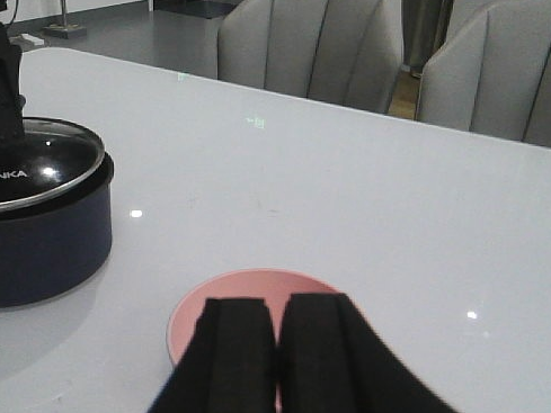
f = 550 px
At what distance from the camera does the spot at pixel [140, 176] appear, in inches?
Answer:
26.4 in
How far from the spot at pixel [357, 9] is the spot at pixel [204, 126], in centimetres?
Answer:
71.7 cm
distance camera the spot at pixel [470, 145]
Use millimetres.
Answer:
840 mm
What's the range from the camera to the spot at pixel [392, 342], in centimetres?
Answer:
45.3 cm
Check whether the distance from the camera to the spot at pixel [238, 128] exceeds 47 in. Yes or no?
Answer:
no
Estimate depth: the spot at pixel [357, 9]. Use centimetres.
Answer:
136.2 cm
